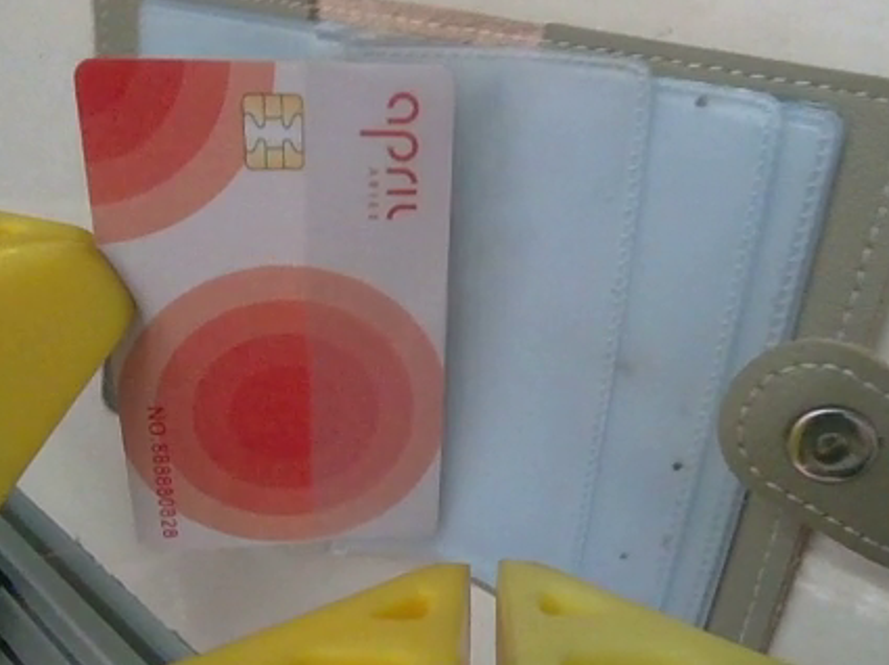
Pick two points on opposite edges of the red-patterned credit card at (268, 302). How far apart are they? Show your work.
Real size ≈ 4.9 cm
Opposite edges: (137, 302), (444, 302)
Apparent size = 444 - 137 = 307 px
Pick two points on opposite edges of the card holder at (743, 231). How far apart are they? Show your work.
Real size ≈ 9.5 cm
Opposite edges: (497, 556), (582, 30)
Apparent size = √((582 - 497)² + (556 - 30)²) = 533 px
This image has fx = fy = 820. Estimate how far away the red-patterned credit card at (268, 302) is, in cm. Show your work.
Distance = focal length × real size / apparent size = 820 × 4.9 / 307 = 13.1 cm
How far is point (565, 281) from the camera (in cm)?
13.5
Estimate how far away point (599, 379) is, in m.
0.13
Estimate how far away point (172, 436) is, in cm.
13.9
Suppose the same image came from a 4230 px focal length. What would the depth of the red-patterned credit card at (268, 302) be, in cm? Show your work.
Distance = focal length × real size / apparent size = 4230 × 4.9 / 307 = 67.5 cm
